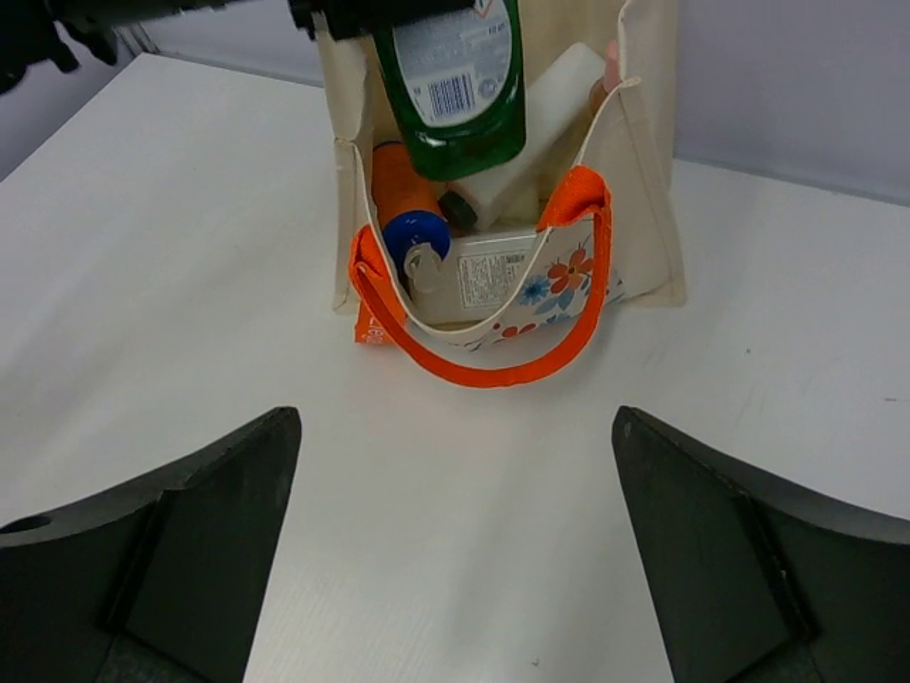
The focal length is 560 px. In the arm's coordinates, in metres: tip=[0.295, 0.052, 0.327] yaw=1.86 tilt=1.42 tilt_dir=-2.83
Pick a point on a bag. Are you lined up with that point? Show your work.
Bag: pixel (602, 235)
Going straight down, the gripper lands at: (509, 593)
Gap right in the image ≈ 0.074 m
Gap up in the image ≈ 0.171 m
Image right, in the arm's axes = (cos(yaw), sin(yaw)) = (cos(1.86), sin(1.86)) = (-0.285, 0.958)
Image up, in the arm's axes = (-sin(yaw), cos(yaw)) = (-0.958, -0.285)
Move = gap right × image right + gap up × image up = 0.074 × (-0.285, 0.958) + 0.171 × (-0.958, -0.285) = (-0.185, 0.022) m
Target = tip + move = (0.295, 0.052) + (-0.185, 0.022) = (0.110, 0.074) m
Length of the move = √((-0.185)² + 0.022²) = 0.186 m
Lined up (within 0.02 m)? 0.186 ≥ 0.02, so no
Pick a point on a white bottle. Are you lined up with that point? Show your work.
White bottle: pixel (475, 199)
Going straight down, the gripper lands at: (509, 593)
Gap right in the image ≈ -0.006 m
Gap up in the image ≈ 0.270 m
Image right, in the arm's axes = (cos(yaw), sin(yaw)) = (cos(1.86), sin(1.86)) = (-0.285, 0.958)
Image up, in the arm's axes = (-sin(yaw), cos(yaw)) = (-0.958, -0.285)
Move = gap right × image right + gap up × image up = -0.006 × (-0.285, 0.958) + 0.270 × (-0.958, -0.285) = (-0.257, -0.083) m
Target = tip + move = (0.295, 0.052) + (-0.257, -0.083) = (0.038, -0.031) m
Length of the move = √((-0.257)² + (-0.083)²) = 0.270 m
Lined up (within 0.02 m)? 0.270 ≥ 0.02, so no
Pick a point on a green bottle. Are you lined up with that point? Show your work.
Green bottle: pixel (452, 71)
Going straight down, the gripper lands at: (509, 593)
Gap right in the image ≈ -0.008 m
Gap up in the image ≈ 0.247 m
Image right, in the arm's axes = (cos(yaw), sin(yaw)) = (cos(1.86), sin(1.86)) = (-0.285, 0.958)
Image up, in the arm's axes = (-sin(yaw), cos(yaw)) = (-0.958, -0.285)
Move = gap right × image right + gap up × image up = -0.008 × (-0.285, 0.958) + 0.247 × (-0.958, -0.285) = (-0.234, -0.078) m
Target = tip + move = (0.295, 0.052) + (-0.234, -0.078) = (0.061, -0.026) m
Length of the move = √((-0.234)² + (-0.078)²) = 0.247 m
Lined up (within 0.02 m)? 0.247 ≥ 0.02, so no
